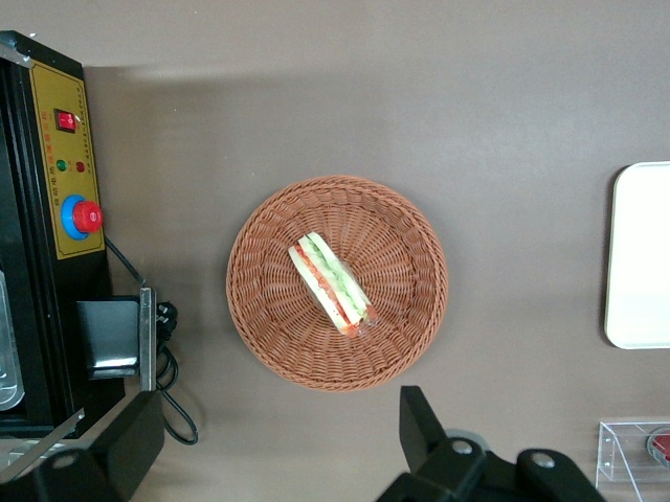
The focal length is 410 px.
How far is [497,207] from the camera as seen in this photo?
0.569 m

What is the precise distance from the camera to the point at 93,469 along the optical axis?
0.317 ft

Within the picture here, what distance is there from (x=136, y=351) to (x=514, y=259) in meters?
0.529

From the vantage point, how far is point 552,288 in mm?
584

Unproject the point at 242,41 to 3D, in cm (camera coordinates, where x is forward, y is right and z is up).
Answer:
(54.7, -12.9, 29.2)

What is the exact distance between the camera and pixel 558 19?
1.737 ft

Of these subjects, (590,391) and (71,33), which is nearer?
(71,33)

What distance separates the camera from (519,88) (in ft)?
1.784

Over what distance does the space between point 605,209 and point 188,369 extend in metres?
0.652

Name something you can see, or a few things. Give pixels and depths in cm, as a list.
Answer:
- tray (641, 256): 56.8 cm
- sandwich (330, 283): 49.9 cm
- control box (68, 157): 50.6 cm

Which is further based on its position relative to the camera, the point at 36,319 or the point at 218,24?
the point at 218,24

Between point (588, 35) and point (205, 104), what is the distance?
520mm

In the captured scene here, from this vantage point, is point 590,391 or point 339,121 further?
point 590,391

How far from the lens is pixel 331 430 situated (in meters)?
0.630

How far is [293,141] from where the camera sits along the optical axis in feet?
1.852

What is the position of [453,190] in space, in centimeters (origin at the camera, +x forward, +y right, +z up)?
(56.7, 16.2, 9.2)

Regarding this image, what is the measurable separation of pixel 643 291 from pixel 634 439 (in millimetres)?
232

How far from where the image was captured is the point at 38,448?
1.443ft
